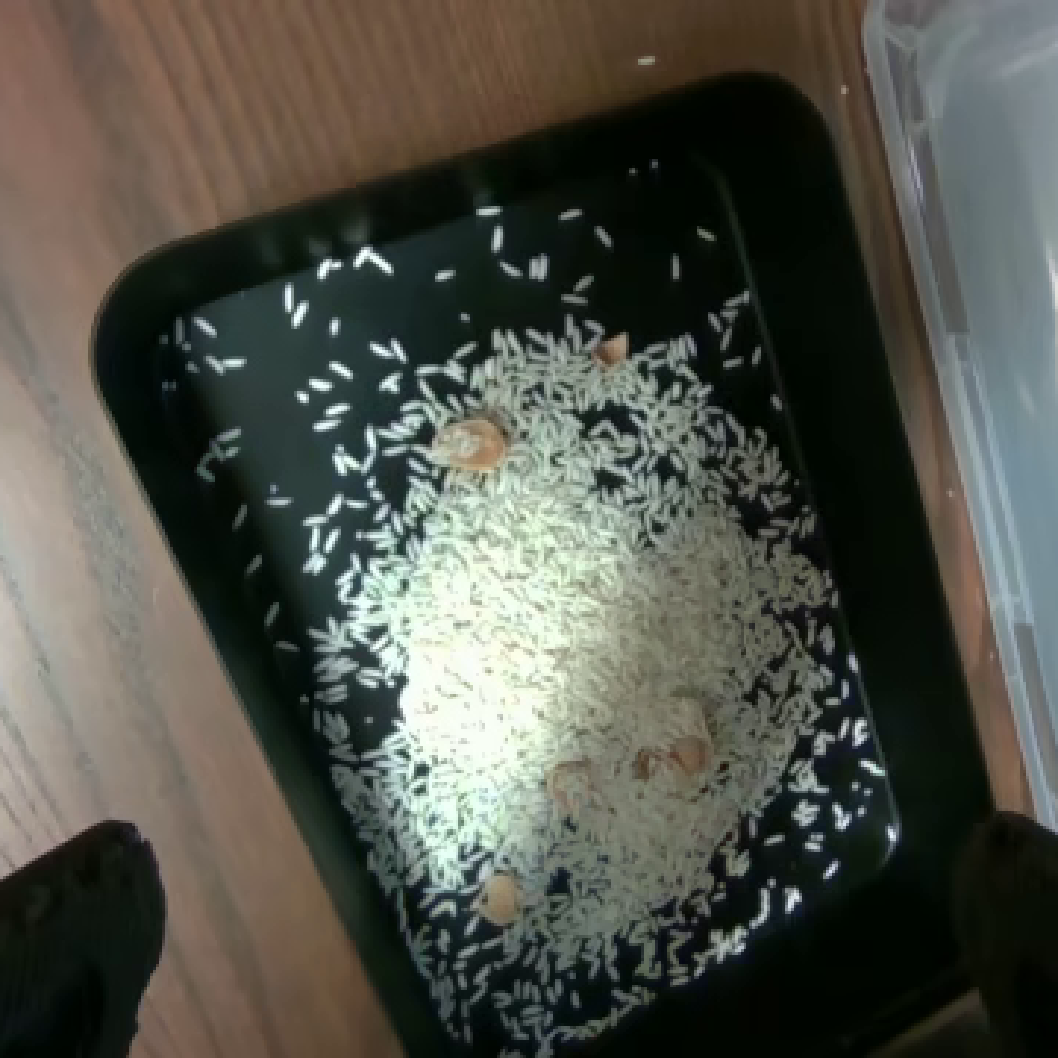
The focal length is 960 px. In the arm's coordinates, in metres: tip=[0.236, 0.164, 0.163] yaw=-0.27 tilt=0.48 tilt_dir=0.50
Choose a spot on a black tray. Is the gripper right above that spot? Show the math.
Black tray: pixel (163, 324)
Where the gripper would land: (324, 574)
Error right in the image ≈ -0.038 m
Error up in the image ≈ 0.064 m
Image right, in the arm's axes = (cos(yaw), sin(yaw)) = (cos(-0.27), sin(-0.27)) = (0.964, -0.267)
Image up, in the arm's axes = (-sin(yaw), cos(yaw)) = (0.267, 0.964)
Move = error right × image right + error up × image up = -0.038 × (0.964, -0.267) + 0.064 × (0.267, 0.964) = (-0.020, 0.072) m
Goal = tip + move = (0.236, 0.164) + (-0.020, 0.072) = (0.216, 0.236) m
Distance to move = √((-0.020)² + 0.072²) = 0.075 m
Lined up (within 0.02 m)? 0.075 ≥ 0.02, so no
